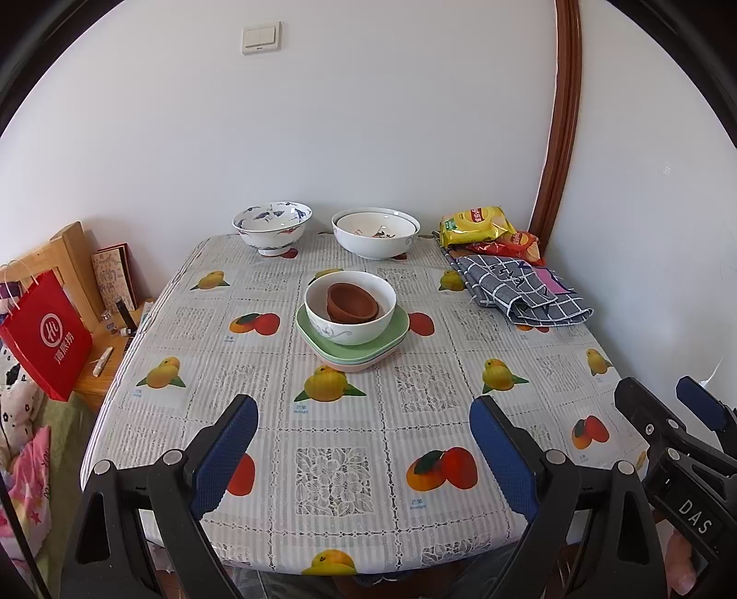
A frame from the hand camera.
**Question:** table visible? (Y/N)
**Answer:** Y.

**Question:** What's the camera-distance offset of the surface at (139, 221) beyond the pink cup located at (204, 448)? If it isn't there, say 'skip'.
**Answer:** skip

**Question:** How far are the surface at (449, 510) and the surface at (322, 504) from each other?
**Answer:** 131 mm.

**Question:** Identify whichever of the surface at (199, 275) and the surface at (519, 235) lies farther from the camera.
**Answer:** The surface at (519, 235).

